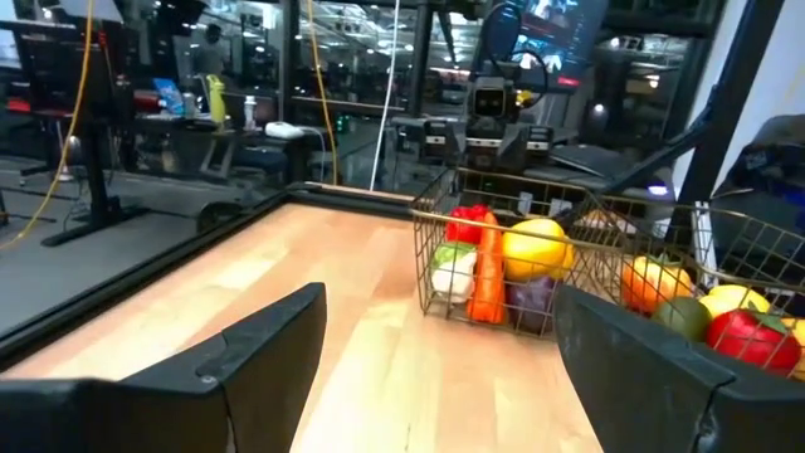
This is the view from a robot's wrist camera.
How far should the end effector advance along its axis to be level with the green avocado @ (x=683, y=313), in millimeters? 273 mm
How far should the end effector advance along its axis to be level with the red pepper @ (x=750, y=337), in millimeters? 224 mm
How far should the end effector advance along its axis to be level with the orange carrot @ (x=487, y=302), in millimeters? 286 mm
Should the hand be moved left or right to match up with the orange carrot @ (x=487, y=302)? right
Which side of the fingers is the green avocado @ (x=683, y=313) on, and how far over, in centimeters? right 28.0 cm
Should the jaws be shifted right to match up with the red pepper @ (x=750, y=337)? yes
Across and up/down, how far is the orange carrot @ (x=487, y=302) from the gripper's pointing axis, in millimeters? right 75 mm, down 165 mm
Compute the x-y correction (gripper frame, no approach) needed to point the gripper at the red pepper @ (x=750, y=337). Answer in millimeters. right 310 mm, down 167 mm
